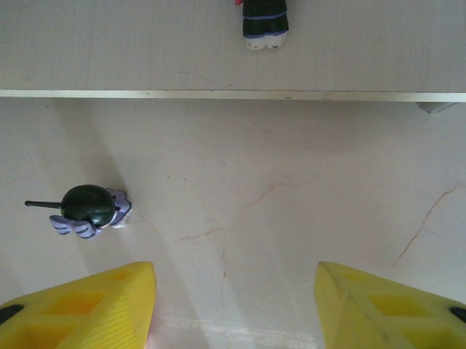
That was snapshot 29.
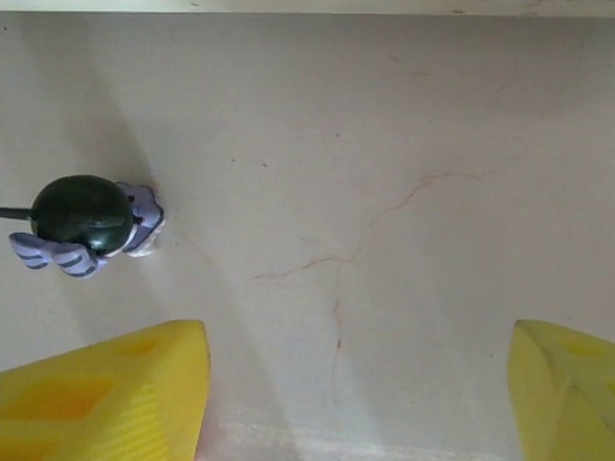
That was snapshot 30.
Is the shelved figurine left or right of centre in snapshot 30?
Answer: Left
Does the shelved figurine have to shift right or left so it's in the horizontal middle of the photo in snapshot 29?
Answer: Right
